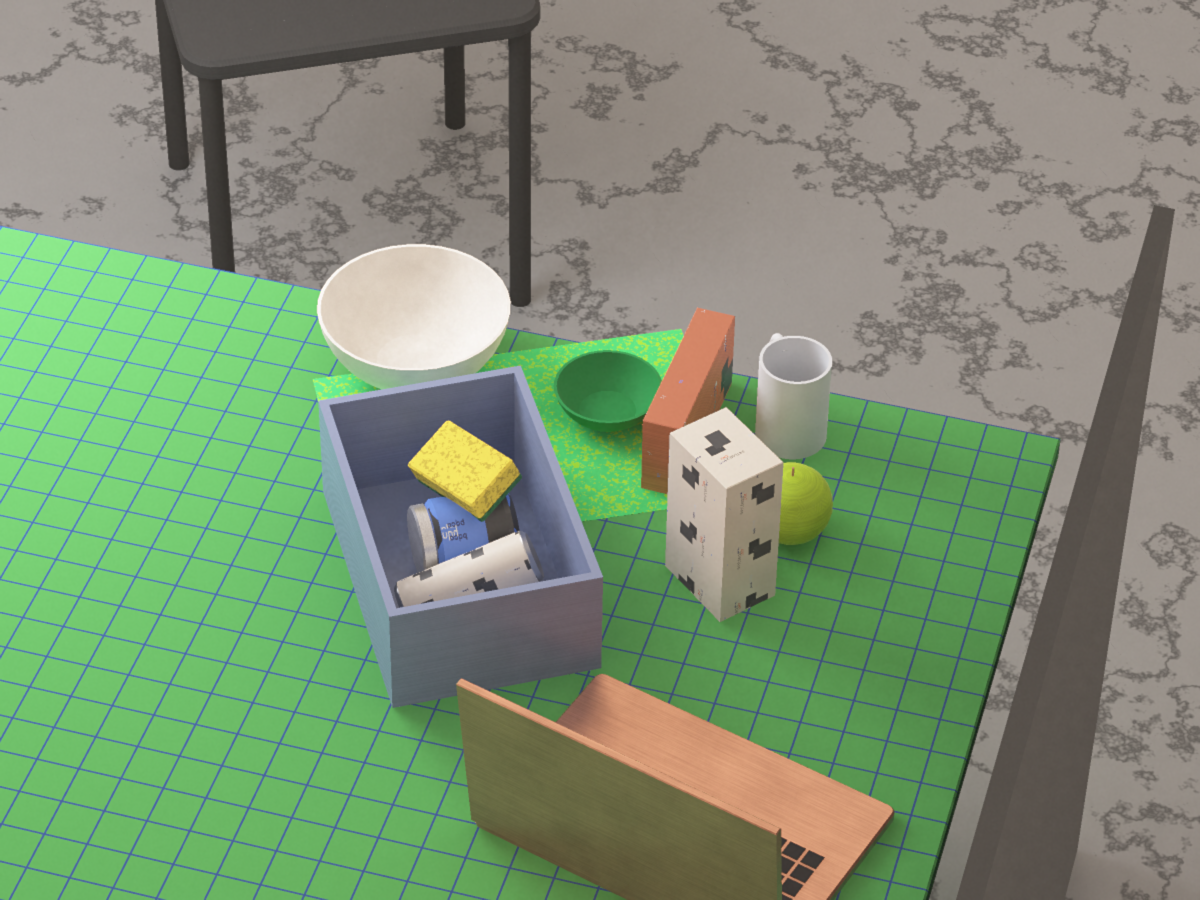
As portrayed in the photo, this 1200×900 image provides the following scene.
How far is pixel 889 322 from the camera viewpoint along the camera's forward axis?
15.648 ft

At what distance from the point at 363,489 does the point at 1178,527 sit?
1270mm

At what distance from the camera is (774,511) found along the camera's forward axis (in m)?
3.460

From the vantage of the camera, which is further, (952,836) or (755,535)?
(952,836)

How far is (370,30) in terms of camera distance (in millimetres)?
4445

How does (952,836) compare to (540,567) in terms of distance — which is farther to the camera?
(952,836)

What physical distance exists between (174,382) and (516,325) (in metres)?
1.057

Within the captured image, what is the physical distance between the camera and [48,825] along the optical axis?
3318 mm

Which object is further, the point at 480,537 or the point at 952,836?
the point at 952,836

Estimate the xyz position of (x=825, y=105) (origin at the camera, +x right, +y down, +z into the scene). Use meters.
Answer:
(0.310, -0.473, 5.101)

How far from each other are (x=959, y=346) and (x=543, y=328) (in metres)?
0.531

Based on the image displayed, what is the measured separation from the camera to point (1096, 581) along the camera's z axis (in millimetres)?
3470

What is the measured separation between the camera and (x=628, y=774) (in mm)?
3118

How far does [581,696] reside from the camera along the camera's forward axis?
342.6cm

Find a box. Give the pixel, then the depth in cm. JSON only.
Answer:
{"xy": [687, 390], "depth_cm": 361.8}

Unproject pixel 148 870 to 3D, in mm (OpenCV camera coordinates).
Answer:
(-399, 371, 3281)

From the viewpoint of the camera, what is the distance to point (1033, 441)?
370.6 cm

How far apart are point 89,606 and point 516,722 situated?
1.814 feet

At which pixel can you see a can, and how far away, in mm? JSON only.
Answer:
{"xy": [474, 572], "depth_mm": 3453}
